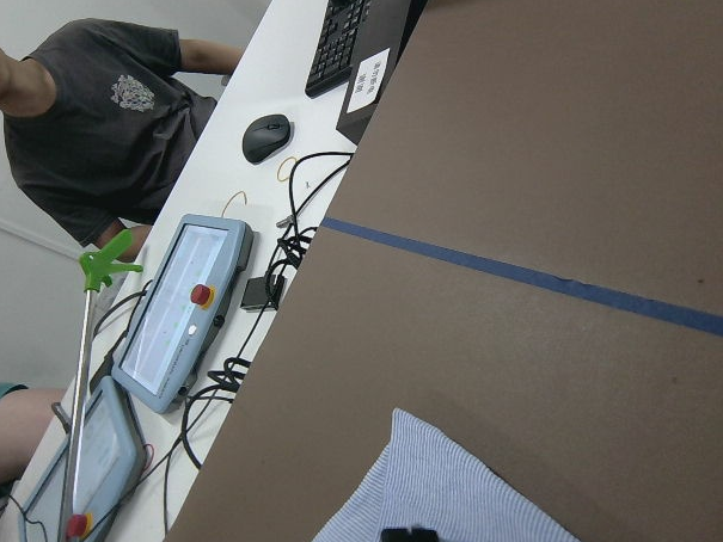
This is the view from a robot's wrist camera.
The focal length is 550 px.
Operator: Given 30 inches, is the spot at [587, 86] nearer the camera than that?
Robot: yep
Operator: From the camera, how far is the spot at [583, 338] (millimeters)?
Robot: around 323 millimeters
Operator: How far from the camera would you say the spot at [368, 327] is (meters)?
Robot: around 0.448 meters
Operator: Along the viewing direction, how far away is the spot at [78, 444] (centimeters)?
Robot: around 83.4 centimeters
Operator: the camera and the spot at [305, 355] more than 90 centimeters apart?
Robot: nope
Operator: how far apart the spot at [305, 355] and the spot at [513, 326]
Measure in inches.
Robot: around 7.9 inches
